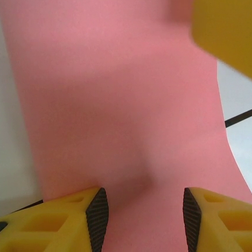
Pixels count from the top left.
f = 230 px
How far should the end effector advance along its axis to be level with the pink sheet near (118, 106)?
1.6 cm
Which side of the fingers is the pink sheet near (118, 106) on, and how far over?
1.0 cm left
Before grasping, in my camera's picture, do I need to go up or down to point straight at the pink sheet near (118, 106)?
up
